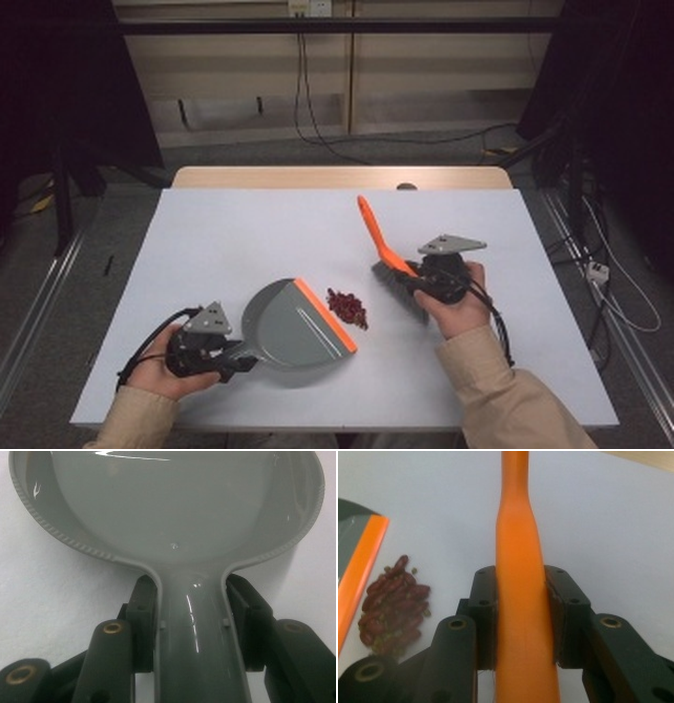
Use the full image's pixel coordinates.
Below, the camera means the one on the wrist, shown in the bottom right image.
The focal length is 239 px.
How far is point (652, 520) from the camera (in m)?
0.225
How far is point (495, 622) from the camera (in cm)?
8.0
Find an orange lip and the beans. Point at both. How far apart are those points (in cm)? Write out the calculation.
Orange lip: at (342, 604), depth ≈ 18.3 cm
Beans: at (394, 604), depth ≈ 17.7 cm
Difference across the image ≈ 4.3 cm
Depth difference = 18.3 - 17.7 = 0.6 cm
Total distance = sqrt(difference across the image^2 + depth difference^2) = sqrt(4.3^2 + 0.6^2) = 4.3 cm
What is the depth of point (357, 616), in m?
0.177
